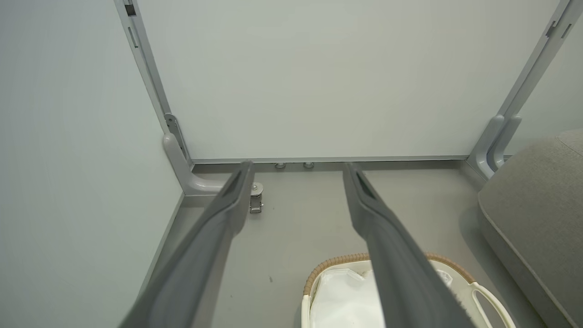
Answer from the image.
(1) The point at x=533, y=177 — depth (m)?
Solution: 0.410 metres.
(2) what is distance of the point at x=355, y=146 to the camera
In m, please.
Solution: 0.696 metres.
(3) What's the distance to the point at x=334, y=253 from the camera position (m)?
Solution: 0.549 metres.
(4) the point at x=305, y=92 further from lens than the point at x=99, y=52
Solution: Yes.
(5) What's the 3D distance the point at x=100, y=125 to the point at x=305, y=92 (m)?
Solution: 0.427 metres.
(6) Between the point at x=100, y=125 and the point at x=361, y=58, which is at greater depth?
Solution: The point at x=361, y=58.
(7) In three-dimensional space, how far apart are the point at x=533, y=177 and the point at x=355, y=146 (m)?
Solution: 0.403 metres.
